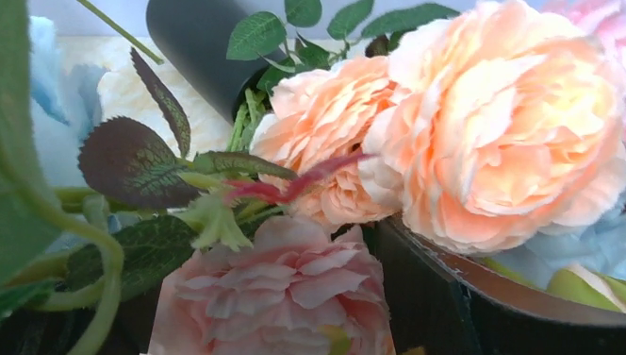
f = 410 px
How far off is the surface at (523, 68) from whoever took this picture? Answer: approx. 10.0 centimetres
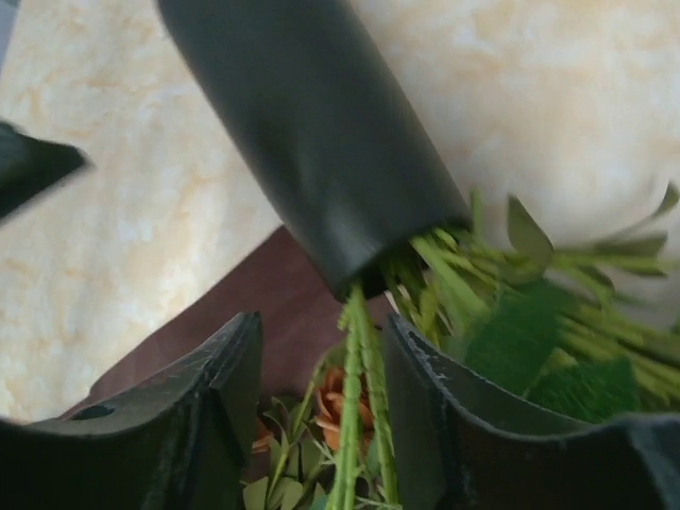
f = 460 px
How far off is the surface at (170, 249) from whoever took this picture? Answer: approx. 34.3 centimetres
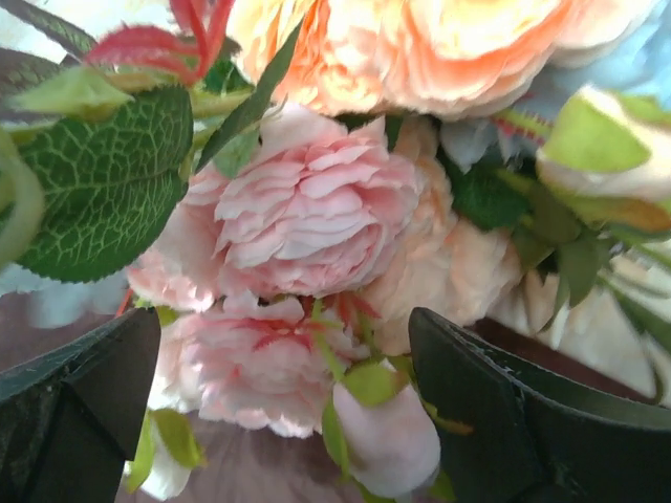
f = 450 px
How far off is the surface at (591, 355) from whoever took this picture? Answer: approx. 20.7 centimetres
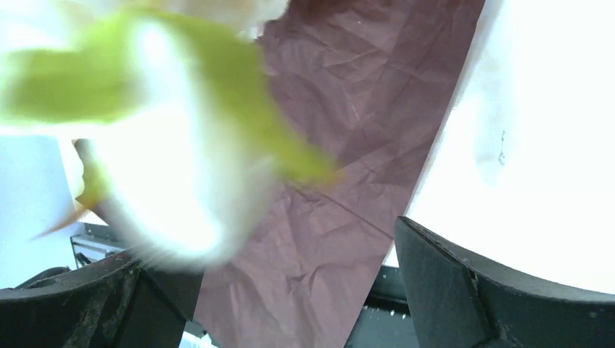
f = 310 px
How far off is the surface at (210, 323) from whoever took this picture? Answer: approx. 42.9 centimetres
